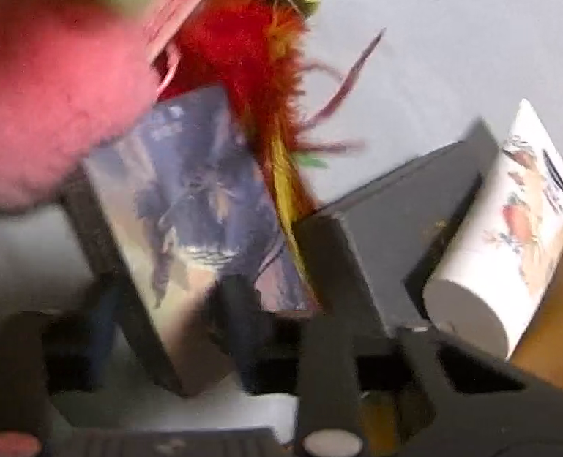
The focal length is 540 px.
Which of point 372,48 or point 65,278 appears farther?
point 372,48

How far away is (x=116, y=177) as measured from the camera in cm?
14.4

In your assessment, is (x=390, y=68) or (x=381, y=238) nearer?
(x=381, y=238)

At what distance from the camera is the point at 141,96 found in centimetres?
14.9

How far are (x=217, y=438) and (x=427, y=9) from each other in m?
0.232

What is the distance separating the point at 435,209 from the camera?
17.4 cm

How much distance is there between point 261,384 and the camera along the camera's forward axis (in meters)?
0.098

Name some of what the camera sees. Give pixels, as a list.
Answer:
- picture card box (182, 243)

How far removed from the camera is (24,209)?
16.0 centimetres

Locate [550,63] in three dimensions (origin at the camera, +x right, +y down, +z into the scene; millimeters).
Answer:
(157, -86, 277)

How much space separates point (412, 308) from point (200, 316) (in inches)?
2.60

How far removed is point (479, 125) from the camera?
22.7 cm

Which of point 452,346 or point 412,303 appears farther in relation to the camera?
point 412,303

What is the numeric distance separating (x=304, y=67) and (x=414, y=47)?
0.198 ft

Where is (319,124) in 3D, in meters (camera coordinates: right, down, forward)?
(0.015, -0.039, 0.205)

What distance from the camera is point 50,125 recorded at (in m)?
0.137

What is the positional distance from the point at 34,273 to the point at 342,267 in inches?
3.75

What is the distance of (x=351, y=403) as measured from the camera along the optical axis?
73 millimetres
